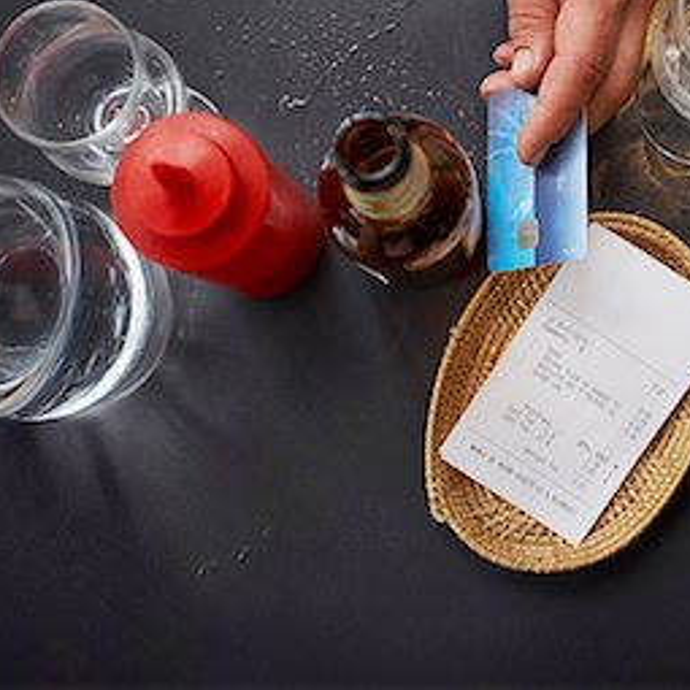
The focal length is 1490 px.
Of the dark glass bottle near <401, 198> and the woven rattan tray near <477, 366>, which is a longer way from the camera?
The woven rattan tray.
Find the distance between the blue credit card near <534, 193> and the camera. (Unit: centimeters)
66.4 cm.
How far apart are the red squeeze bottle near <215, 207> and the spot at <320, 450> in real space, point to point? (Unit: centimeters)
14.1 cm.
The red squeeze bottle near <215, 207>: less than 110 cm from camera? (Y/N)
Y.
